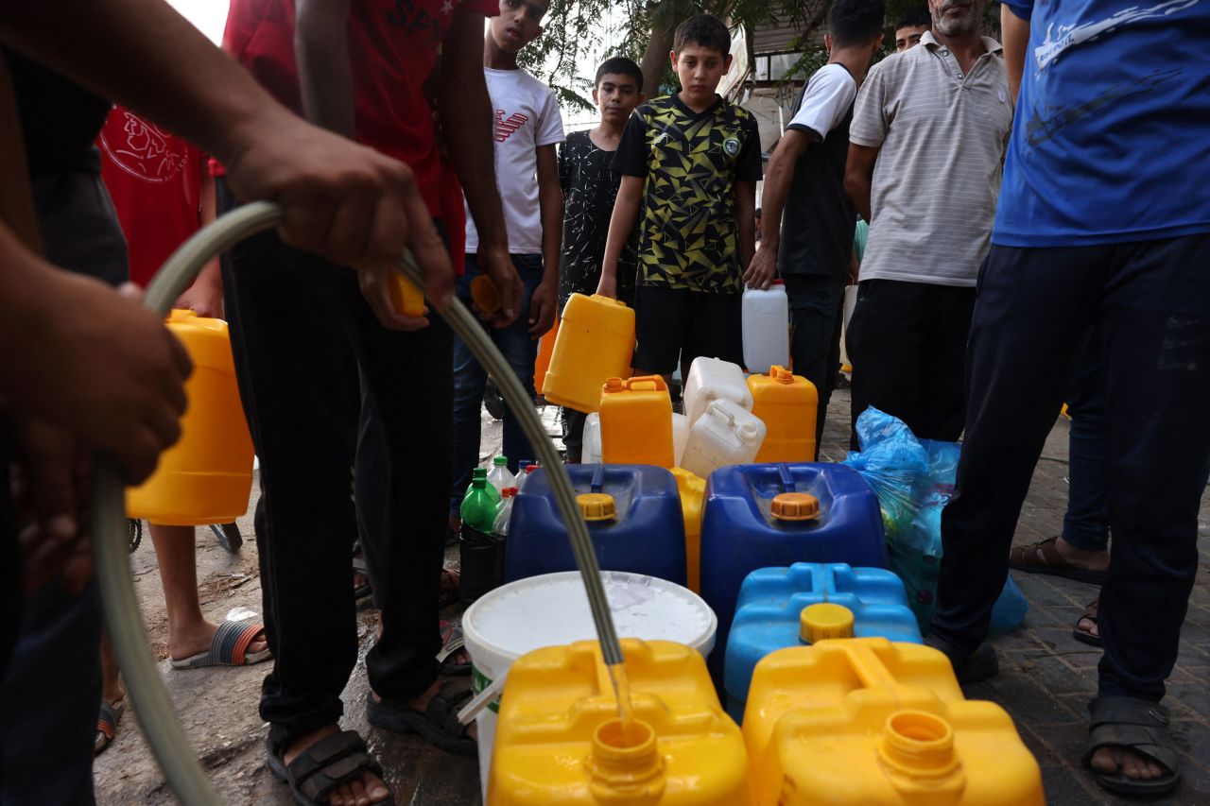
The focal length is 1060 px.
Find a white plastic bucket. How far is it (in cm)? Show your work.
Position in the image: (571, 622)
Endpoints: (470, 654), (695, 593)
Size in the image = sqrt((695 - 470)^2 + (654 - 593)^2) = 233 px
Actual size ≈ 33.0 cm
Distance from the camera = focal length * actual size / size in the image = 1060 * 33.0 / 233 = 150.1 cm
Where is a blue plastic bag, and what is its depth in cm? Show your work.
Position in the image: (917, 511)
Endpoints: (869, 409), (993, 632)
Size in the image = sqrt((993 - 869)^2 + (632 - 409)^2) = 255 px
Actual size ≈ 52.0 cm
Distance from the camera = focal length * actual size / size in the image = 1060 * 52.0 / 255 = 216.2 cm
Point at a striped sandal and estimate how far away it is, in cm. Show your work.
Position in the image: (228, 647)
Endpoints: (172, 666), (264, 633)
Size in the image = sqrt((264 - 172)^2 + (666 - 633)^2) = 98 px
Actual size ≈ 18.9 cm
Distance from the camera = focal length * actual size / size in the image = 1060 * 18.9 / 98 = 204.4 cm
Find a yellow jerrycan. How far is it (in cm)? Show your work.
Position in the image: (877, 732)
Endpoints: (747, 708), (1037, 763)
Size in the image = sqrt((1037 - 747)^2 + (763 - 708)^2) = 295 px
Actual size ≈ 32.4 cm
Distance from the camera = focal length * actual size / size in the image = 1060 * 32.4 / 295 = 116.4 cm
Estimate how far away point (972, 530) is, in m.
1.862
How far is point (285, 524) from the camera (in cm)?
155.9
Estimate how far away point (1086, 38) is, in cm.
167.3
